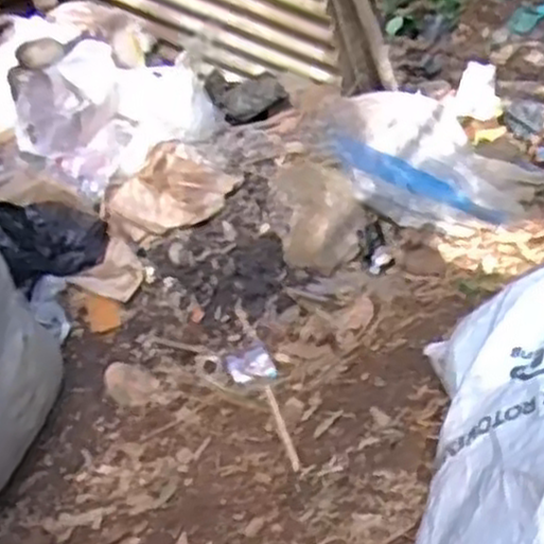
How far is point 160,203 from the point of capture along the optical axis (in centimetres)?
148.5

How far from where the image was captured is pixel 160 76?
5.692 feet

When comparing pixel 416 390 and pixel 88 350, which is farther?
pixel 88 350

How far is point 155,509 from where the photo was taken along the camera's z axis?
1.146 meters

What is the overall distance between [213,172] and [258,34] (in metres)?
0.487

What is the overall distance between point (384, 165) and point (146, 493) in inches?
32.30

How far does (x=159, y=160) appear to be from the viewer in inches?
58.72

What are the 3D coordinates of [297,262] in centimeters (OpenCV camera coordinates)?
(4.5, -1.5, 146.6)

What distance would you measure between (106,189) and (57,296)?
0.739 ft

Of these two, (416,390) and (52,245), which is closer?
(416,390)

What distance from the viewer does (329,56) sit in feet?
5.819

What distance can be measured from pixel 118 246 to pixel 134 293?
108 millimetres

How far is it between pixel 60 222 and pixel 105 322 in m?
0.184

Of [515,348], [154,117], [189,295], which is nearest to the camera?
[515,348]

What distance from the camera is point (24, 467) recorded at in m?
1.170

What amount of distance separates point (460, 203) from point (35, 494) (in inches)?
38.46

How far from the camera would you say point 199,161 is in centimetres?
152.4

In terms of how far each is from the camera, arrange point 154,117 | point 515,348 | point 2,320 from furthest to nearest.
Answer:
point 154,117, point 2,320, point 515,348

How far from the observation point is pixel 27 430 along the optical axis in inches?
44.54

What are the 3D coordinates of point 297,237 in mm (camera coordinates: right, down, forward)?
(46, -59, 1470)

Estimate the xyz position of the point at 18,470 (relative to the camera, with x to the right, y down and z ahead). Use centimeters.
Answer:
(-33.9, 26.9, 116.0)

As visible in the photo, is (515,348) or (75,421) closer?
(515,348)

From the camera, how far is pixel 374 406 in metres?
1.161
